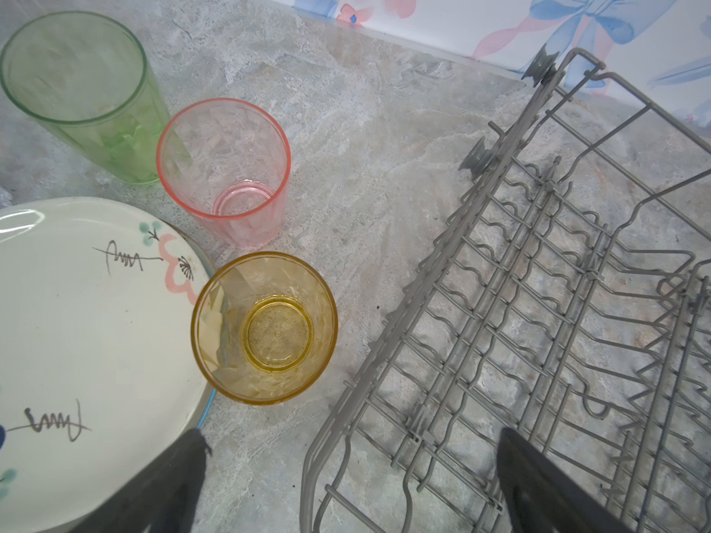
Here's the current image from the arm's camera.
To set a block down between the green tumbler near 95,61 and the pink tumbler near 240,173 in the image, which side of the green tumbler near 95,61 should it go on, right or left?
right
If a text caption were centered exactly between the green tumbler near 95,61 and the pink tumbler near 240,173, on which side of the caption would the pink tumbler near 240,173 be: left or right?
right
